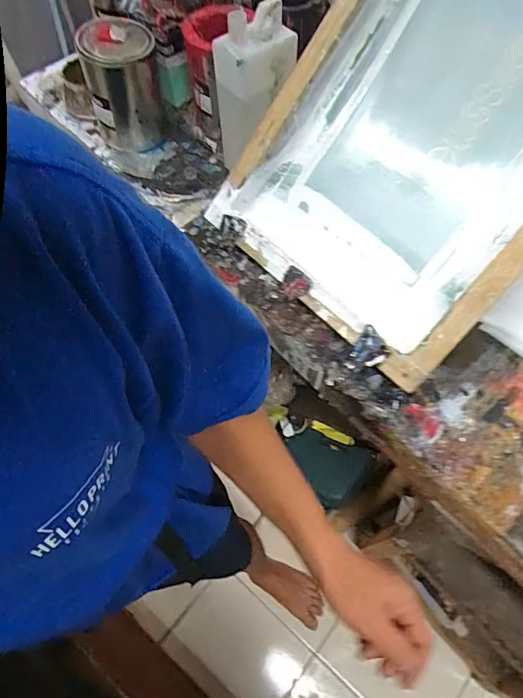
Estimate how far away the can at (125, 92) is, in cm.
72.9
